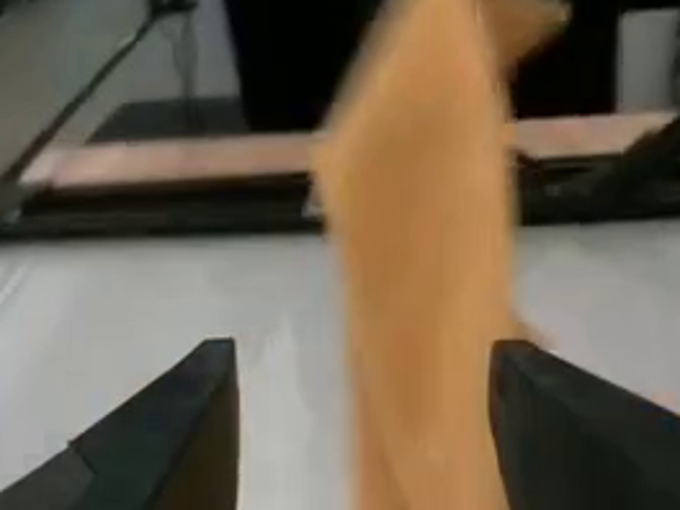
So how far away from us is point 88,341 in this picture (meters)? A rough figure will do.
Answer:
0.58 meters
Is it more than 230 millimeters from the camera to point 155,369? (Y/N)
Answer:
Y
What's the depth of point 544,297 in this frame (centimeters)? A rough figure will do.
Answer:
55 centimeters
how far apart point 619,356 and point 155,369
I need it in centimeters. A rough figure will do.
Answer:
29 centimeters
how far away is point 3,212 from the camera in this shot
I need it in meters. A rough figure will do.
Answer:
0.75 meters
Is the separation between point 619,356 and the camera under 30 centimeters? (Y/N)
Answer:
N
